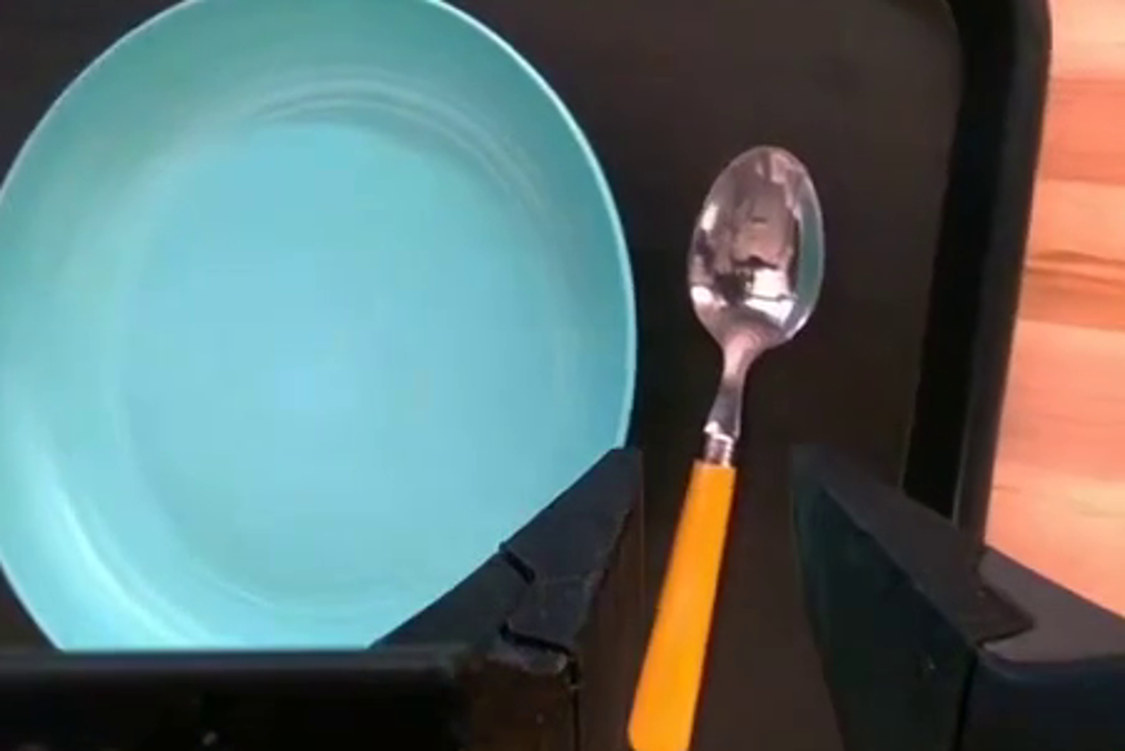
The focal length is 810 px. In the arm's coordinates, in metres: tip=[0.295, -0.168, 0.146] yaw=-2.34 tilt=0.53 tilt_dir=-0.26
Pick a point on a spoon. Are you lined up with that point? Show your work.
Spoon: pixel (737, 365)
Going straight down, the gripper lands at: (816, 446)
Offset right in the picture ~ -0.024 m
Offset up in the picture ~ 0.026 m
Picture right, in the arm's axes = (cos(yaw), sin(yaw)) = (cos(-2.34), sin(-2.34)) = (-0.696, -0.718)
Picture up, in the arm's axes = (-sin(yaw), cos(yaw)) = (0.718, -0.696)
Move = offset right * picture right + offset up * picture up = -0.024 * (-0.696, -0.718) + 0.026 * (0.718, -0.696) = (0.035, -0.001) m
Goal = tip + move = (0.295, -0.168) + (0.035, -0.001) = (0.330, -0.169) m
Distance to move = sqrt(0.035**2 + (-0.001)**2) = 0.035 m
Lined up (within 0.02 m)? 0.035 >= 0.02, so no
